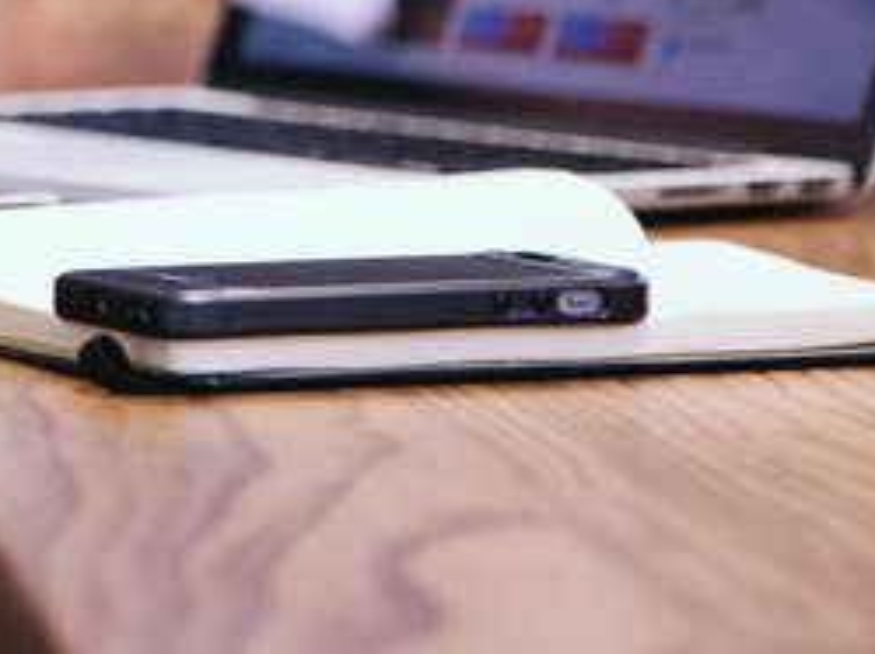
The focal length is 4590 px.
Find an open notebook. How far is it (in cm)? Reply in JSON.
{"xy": [327, 225], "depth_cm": 93.8}
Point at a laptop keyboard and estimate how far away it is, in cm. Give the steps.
Position in the image: (330, 138)
Edges: (1, 117), (680, 166)
Apparent size = sqrt((680 - 1)^2 + (166 - 117)^2) = 681 px
Actual size ≈ 17.2 cm
Depth = focal length * actual size / apparent size = 4590 * 17.2 / 681 = 115.9 cm
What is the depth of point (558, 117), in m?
1.176
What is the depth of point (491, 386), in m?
0.896
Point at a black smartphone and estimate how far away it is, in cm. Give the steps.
Position in the image: (351, 295)
Edges: (57, 302), (645, 288)
Apparent size = sqrt((645 - 57)^2 + (302 - 288)^2) = 588 px
Actual size ≈ 11.5 cm
Depth = focal length * actual size / apparent size = 4590 * 11.5 / 588 = 89.8 cm
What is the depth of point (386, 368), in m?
0.895
